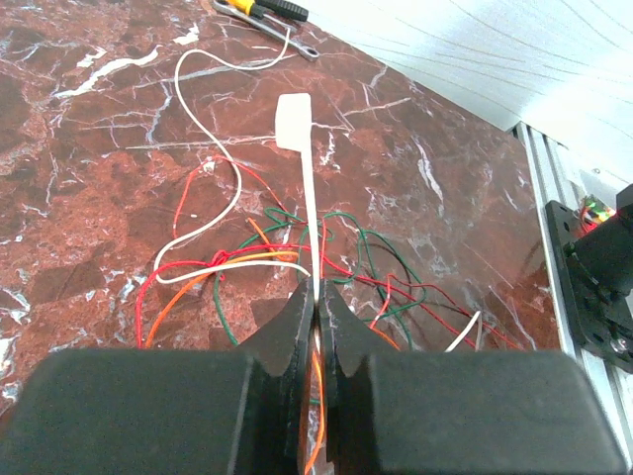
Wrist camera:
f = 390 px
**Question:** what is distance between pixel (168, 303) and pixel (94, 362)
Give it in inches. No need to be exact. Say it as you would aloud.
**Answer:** Seven inches

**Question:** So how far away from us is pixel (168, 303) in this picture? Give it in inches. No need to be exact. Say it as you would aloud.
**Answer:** Eight inches

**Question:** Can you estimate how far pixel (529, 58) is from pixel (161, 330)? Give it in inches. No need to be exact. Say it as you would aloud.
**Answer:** Twenty-three inches

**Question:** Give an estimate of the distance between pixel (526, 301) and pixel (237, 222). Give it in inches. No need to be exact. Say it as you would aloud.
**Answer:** Ten inches

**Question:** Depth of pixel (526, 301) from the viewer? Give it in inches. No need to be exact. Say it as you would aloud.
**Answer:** Thirteen inches

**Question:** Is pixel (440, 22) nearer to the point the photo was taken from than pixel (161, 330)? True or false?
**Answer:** False

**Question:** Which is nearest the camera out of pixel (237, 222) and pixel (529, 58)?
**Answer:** Pixel (237, 222)

